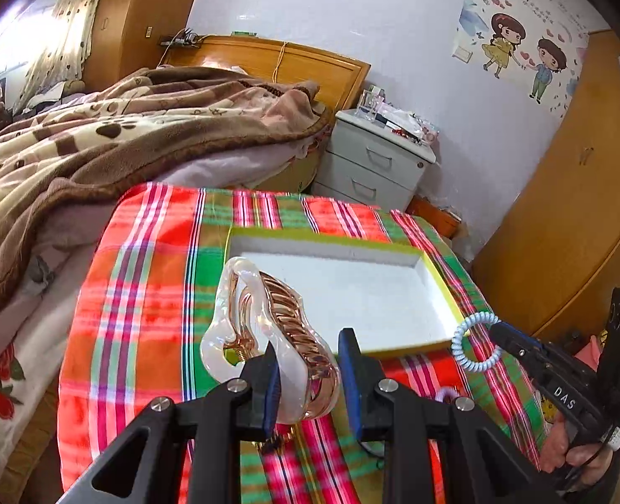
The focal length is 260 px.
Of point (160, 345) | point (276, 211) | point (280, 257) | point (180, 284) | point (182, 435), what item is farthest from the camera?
point (276, 211)

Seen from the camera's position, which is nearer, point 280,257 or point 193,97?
point 280,257

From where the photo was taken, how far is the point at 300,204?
405 mm

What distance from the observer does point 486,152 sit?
1.073 meters

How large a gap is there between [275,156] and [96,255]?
550mm

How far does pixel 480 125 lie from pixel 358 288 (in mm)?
1329

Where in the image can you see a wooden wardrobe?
(574, 217)

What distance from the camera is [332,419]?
182 millimetres

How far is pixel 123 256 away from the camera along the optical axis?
0.227 m

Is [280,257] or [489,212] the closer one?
[280,257]

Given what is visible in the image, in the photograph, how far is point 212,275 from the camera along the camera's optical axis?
0.844 ft

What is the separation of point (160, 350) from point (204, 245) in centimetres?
13.9

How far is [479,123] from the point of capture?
1021 mm

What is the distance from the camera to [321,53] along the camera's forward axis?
105.1 centimetres

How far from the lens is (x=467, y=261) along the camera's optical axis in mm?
1404

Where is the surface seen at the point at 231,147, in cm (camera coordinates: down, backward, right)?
(-24.4, -54.5, -18.2)

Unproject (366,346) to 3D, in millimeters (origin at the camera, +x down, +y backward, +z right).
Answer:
(97, -246, 58)

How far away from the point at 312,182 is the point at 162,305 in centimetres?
90.8

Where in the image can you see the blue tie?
[474, 342]
